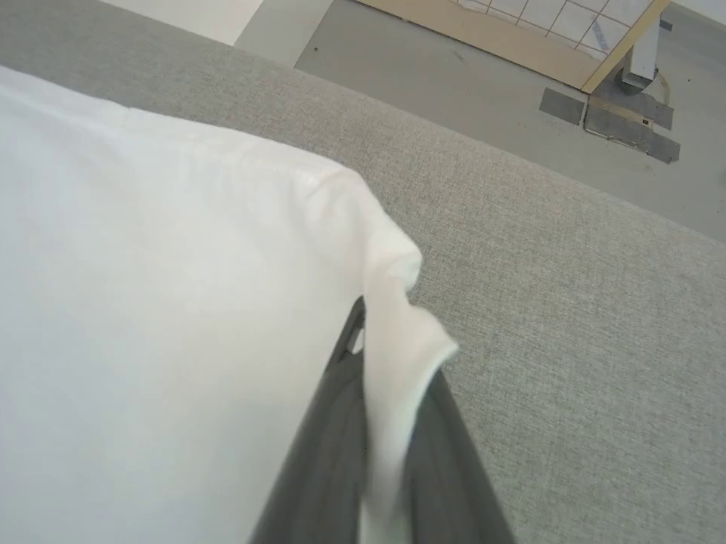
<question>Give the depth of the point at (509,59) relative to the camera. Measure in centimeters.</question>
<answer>roughly 62 cm</answer>
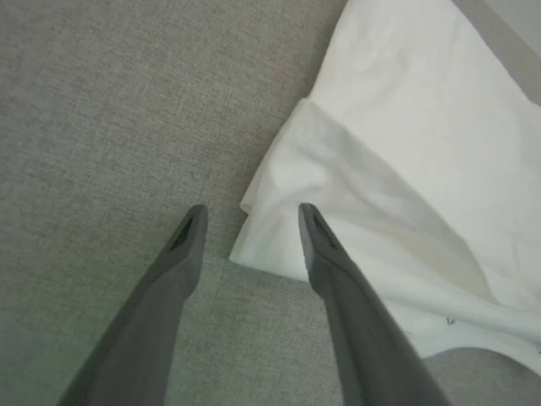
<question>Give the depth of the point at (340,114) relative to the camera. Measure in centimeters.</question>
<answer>roughly 16 cm</answer>
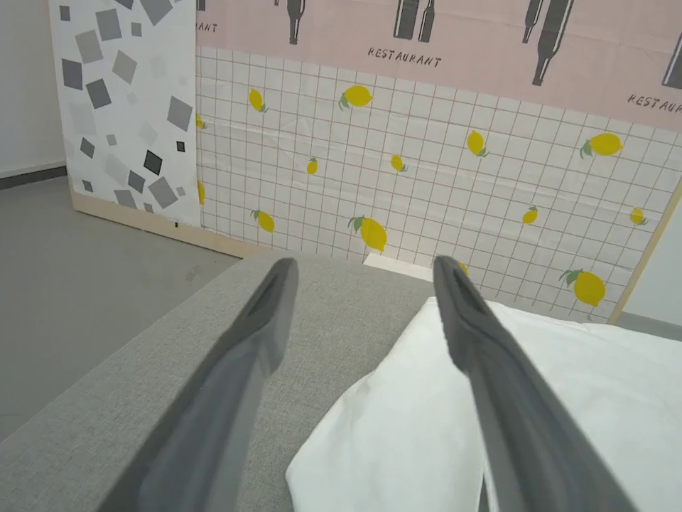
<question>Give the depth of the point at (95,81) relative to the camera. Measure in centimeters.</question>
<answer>roughly 108 cm</answer>
